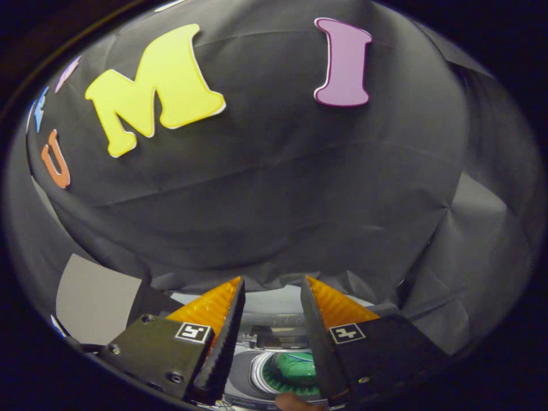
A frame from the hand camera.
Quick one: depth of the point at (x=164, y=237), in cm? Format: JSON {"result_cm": 64.9}
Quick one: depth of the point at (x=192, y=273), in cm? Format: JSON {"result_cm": 95.7}
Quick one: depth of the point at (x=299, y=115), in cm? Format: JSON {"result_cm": 34.6}
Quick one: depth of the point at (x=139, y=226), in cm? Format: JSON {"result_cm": 59.0}
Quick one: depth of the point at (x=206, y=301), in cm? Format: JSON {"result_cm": 10.0}
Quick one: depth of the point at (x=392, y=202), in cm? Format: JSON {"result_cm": 50.7}
